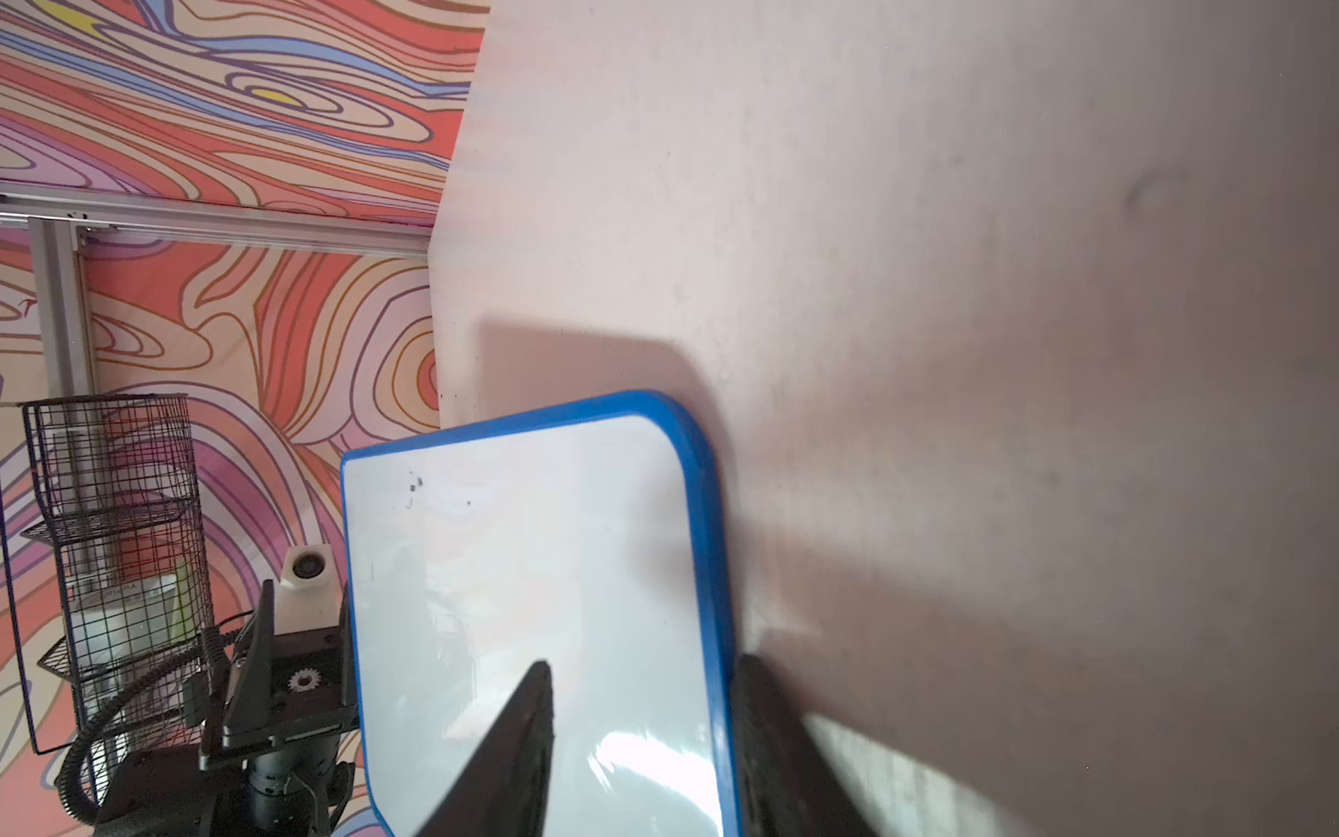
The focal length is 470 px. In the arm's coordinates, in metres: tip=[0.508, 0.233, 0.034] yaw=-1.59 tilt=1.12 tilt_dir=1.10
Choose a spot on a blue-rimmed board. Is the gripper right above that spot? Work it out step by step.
Blue-rimmed board: pixel (537, 536)
Spot straight below the gripper: (720, 663)
Offset right in the picture ≈ -0.072 m
Offset up in the picture ≈ 0.010 m
Picture right, in the arm's axes = (cos(yaw), sin(yaw)) = (cos(-1.59), sin(-1.59)) = (-0.019, -1.000)
Picture up, in the arm's axes = (-sin(yaw), cos(yaw)) = (1.000, -0.019)
Move = offset right · picture right + offset up · picture up = -0.072 · (-0.019, -1.000) + 0.010 · (1.000, -0.019) = (0.011, 0.072) m
Target = tip + move = (0.508, 0.233) + (0.011, 0.072) = (0.519, 0.305) m
Length of the move = √(0.011² + 0.072²) = 0.073 m
Lined up (within 0.02 m)? 0.073 ≥ 0.02, so no
